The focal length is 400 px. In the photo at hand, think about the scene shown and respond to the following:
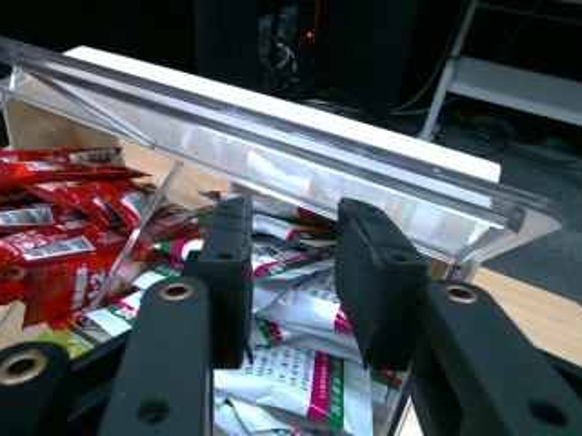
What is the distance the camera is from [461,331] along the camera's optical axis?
6.1 cm

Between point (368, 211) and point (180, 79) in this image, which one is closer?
point (368, 211)

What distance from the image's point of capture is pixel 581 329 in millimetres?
421

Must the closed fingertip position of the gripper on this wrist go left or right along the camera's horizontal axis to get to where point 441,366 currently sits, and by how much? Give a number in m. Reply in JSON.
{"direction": "right", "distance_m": 0.024}

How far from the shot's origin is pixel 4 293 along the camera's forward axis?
0.159 meters

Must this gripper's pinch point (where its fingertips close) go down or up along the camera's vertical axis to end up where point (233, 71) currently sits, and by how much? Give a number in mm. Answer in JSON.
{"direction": "up", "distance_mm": 521}

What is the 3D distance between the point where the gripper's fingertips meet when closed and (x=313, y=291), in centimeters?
5.7

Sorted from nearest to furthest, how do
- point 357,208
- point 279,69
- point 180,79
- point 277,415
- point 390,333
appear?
point 390,333, point 357,208, point 277,415, point 180,79, point 279,69

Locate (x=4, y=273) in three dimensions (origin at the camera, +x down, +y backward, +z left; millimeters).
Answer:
(23, -153, 117)

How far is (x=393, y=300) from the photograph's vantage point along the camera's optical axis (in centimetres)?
7.6

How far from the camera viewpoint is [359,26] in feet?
5.448

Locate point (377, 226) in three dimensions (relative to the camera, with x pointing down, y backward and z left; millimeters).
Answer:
(2, -89, -19)

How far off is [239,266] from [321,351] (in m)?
0.113

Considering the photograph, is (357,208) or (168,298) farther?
(357,208)

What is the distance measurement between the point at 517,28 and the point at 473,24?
182 mm

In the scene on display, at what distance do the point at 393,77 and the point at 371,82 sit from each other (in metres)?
0.158

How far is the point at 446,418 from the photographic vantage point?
0.212ft

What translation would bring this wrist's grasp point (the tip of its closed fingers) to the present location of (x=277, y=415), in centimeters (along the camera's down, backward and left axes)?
(6.7, -3.4, 0.6)

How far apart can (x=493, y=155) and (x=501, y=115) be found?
12.16 inches

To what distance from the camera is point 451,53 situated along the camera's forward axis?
1554mm

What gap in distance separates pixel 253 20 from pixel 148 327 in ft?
4.651

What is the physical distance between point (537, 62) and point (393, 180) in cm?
193.2

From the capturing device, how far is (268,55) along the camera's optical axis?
5.629ft

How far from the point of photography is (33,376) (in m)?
0.051

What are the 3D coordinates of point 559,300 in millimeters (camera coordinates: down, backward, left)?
(89, -445, -288)

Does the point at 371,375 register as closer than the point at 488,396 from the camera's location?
No

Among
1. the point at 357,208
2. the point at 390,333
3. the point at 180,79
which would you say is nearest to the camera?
the point at 390,333
